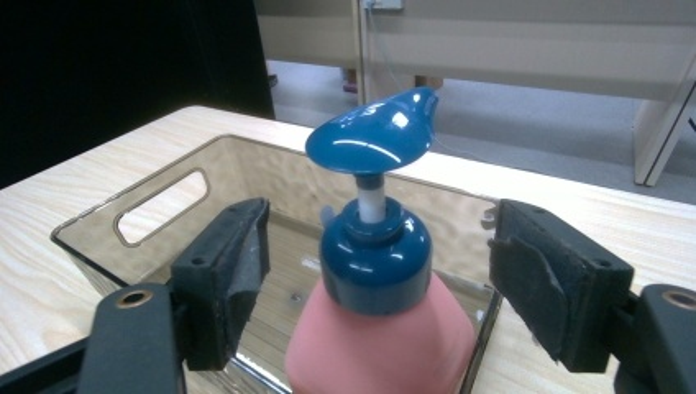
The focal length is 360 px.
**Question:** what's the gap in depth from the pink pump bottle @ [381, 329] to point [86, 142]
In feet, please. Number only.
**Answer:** 2.9

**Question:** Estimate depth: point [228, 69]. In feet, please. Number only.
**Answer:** 4.4

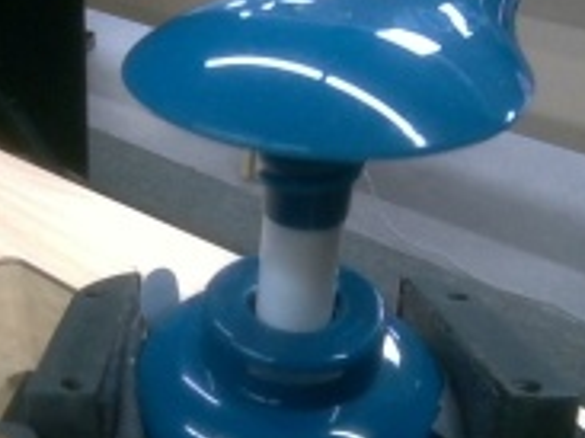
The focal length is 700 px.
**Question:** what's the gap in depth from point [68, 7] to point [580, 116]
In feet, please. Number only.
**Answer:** 0.8

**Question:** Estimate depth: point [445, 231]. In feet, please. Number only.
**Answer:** 6.3

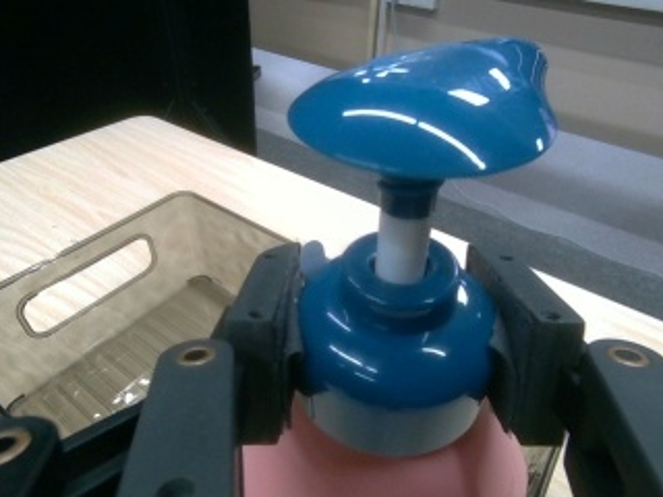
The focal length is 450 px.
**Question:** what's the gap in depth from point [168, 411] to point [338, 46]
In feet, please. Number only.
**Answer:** 5.4

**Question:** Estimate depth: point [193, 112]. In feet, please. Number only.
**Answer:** 4.7

